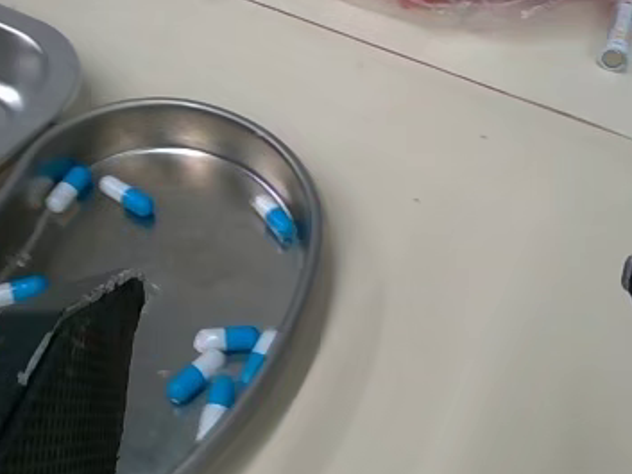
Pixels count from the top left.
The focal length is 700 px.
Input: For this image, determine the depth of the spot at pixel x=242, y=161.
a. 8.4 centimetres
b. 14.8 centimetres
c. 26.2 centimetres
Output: c
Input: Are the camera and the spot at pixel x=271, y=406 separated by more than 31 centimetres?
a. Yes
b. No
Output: b
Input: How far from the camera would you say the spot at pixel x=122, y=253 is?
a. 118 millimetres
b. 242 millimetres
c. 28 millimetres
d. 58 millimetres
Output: b
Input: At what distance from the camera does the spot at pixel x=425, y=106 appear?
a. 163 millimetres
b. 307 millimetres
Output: b
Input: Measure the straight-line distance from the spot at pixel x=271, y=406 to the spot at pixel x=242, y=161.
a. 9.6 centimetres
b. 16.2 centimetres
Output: a
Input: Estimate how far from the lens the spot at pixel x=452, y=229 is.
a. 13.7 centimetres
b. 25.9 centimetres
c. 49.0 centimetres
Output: b
